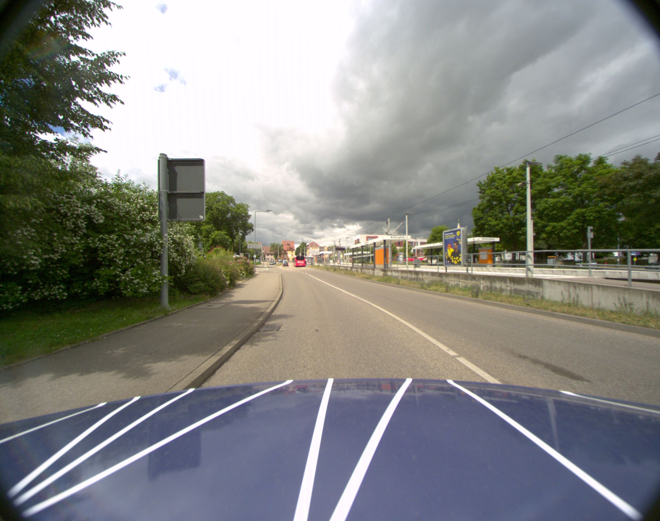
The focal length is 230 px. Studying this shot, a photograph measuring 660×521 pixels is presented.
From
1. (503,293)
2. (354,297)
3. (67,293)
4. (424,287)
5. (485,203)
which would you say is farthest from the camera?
(485,203)

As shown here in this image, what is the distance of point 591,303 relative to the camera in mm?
6160

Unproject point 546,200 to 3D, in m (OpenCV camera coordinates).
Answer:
(21.11, -6.18, 22.78)

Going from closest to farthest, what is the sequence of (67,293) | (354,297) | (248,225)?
(67,293) < (354,297) < (248,225)

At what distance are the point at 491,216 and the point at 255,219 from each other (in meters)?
29.7

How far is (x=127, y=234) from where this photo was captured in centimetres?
734

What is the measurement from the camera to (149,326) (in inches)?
221

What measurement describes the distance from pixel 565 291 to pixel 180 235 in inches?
506

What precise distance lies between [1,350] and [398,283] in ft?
48.4

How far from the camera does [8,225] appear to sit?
4.35 m

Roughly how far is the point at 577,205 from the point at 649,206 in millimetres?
7401

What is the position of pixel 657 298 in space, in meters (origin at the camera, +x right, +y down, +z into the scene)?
(7.08, 0.78, 5.03)

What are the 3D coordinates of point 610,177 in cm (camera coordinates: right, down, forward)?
(2225, -681, 1848)

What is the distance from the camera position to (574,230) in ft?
69.4

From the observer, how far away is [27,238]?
4954 millimetres

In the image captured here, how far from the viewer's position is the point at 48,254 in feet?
17.5

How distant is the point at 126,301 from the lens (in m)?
7.63

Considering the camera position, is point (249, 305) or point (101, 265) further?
point (249, 305)

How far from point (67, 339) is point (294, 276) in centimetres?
2148

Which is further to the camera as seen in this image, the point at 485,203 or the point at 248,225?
the point at 248,225

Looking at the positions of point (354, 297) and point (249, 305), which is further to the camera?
point (354, 297)

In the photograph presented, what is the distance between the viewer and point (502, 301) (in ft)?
25.7

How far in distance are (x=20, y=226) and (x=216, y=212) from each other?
52356mm
